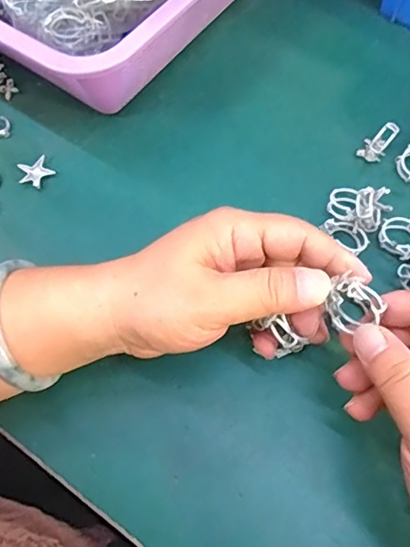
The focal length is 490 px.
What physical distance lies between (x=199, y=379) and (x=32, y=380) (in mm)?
91

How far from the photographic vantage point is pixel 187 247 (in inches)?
8.79

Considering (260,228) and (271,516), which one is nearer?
(260,228)

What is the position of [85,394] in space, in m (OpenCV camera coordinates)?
(-0.068, 0.067, 0.285)

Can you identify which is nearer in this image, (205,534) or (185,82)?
(205,534)

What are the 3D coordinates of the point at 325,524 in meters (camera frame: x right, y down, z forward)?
(0.061, 0.126, 0.260)

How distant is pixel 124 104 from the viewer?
0.358 metres

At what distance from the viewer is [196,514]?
10.36 inches

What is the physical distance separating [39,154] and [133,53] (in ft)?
0.356

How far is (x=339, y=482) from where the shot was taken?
0.269 meters

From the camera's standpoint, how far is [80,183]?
34.4 centimetres

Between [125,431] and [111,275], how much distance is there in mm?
96

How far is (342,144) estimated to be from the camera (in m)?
0.350

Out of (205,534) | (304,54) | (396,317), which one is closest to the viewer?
(396,317)

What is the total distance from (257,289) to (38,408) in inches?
5.91

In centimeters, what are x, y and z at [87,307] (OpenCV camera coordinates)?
(-5.5, 1.5, 23.1)

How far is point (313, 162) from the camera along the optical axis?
0.347 meters

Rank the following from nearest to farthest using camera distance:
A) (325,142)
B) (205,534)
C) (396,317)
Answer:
(396,317)
(205,534)
(325,142)

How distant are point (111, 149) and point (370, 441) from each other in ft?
0.836

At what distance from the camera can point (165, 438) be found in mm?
277

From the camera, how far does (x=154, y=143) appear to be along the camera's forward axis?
35.6 centimetres

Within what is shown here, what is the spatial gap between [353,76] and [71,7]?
0.714 ft
